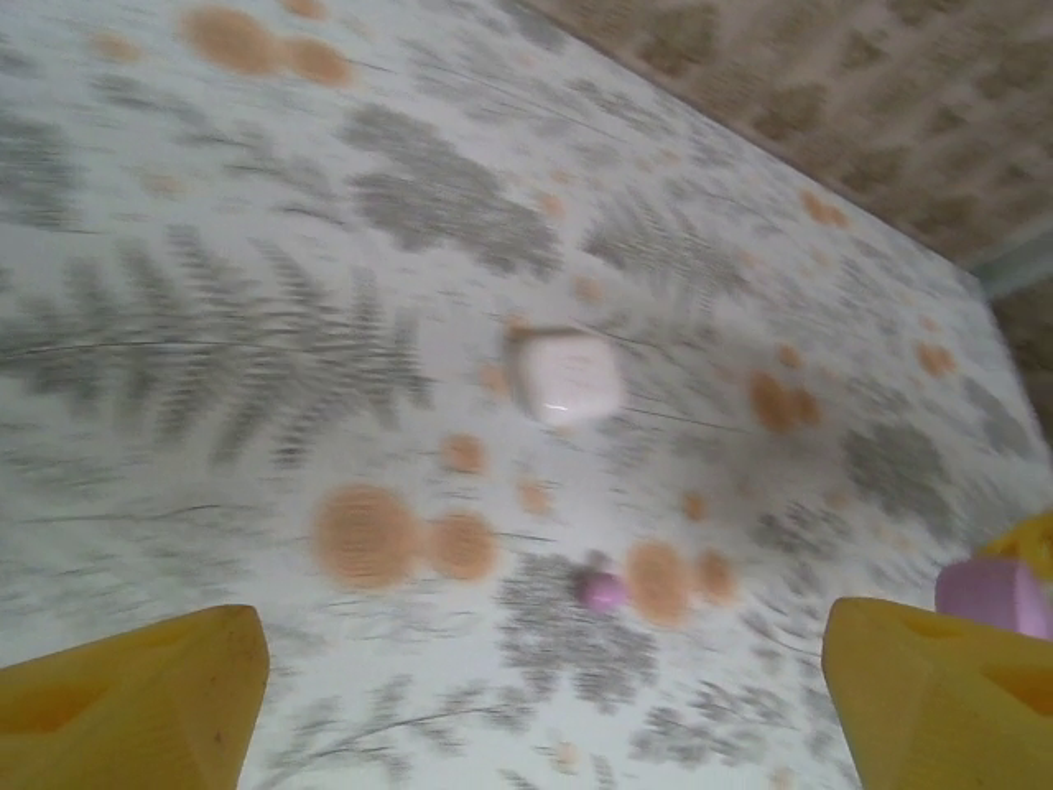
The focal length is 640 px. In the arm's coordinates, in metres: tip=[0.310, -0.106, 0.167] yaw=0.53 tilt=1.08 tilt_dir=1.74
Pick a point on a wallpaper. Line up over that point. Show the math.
Wallpaper: pixel (290, 218)
Spot straight below the gripper: (281, 702)
Error right in the image ≈ -0.033 m
Error up in the image ≈ 0.190 m
Image right, in the arm's axes = (cos(yaw), sin(yaw)) = (cos(0.53), sin(0.53)) = (0.863, 0.506)
Image up, in the arm's axes = (-sin(yaw), cos(yaw)) = (-0.506, 0.863)
Move = error right × image right + error up × image up = -0.033 × (0.863, 0.506) + 0.190 × (-0.506, 0.863) = (-0.125, 0.147) m
New position = tip + move = (0.310, -0.106) + (-0.125, 0.147) = (0.185, 0.041) m
Distance to move = √((-0.125)² + 0.147²) = 0.193 m
Lined up before the move (within 0.02 m)? 0.193 ≥ 0.02, so no
